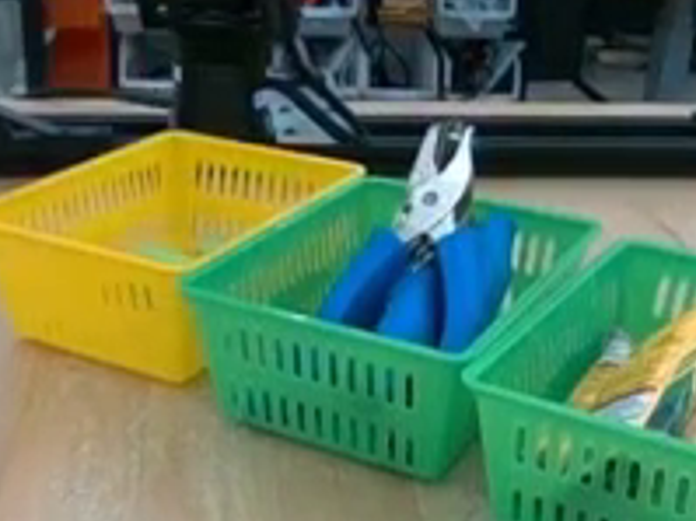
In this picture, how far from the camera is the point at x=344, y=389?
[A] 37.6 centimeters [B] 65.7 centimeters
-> A
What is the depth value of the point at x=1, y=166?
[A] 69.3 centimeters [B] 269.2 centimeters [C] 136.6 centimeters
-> A
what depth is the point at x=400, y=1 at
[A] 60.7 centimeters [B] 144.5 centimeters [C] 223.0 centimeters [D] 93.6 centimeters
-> C
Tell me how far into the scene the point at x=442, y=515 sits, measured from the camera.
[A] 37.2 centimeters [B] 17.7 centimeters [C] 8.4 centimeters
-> A
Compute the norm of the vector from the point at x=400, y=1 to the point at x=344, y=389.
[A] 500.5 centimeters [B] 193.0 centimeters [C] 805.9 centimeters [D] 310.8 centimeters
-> B
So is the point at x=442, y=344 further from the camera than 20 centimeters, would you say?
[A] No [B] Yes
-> B
